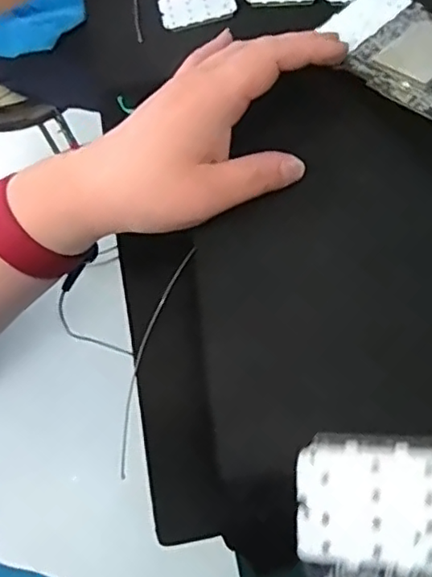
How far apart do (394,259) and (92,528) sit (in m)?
1.139

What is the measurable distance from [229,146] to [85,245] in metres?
0.096

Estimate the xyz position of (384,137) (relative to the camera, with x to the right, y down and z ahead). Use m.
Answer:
(0.088, -0.079, 0.301)

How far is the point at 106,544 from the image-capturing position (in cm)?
125.2

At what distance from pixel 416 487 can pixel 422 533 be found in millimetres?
14

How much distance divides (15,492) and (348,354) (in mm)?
1154

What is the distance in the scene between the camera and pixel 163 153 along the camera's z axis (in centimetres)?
29.3

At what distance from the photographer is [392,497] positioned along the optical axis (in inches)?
7.05

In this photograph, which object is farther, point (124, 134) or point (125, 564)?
point (125, 564)

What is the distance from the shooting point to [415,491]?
0.177m

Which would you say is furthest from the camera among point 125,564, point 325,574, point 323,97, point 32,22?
point 125,564

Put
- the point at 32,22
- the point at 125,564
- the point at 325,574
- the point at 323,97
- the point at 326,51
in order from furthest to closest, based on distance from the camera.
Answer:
the point at 125,564
the point at 32,22
the point at 323,97
the point at 326,51
the point at 325,574

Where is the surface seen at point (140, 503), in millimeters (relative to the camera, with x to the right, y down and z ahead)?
(-153, 447, 1265)

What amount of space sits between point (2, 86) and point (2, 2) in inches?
14.68

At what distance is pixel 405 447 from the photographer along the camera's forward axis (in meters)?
0.177

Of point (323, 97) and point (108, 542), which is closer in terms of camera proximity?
point (323, 97)

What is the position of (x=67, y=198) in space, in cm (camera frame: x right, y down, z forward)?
(-7.3, -4.5, 30.4)

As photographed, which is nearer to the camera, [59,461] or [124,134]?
[124,134]

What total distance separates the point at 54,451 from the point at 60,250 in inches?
42.65

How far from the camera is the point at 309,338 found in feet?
1.029

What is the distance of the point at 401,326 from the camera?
1.008 feet

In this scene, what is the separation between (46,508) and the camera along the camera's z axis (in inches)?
50.37

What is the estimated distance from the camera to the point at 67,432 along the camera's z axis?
4.332ft
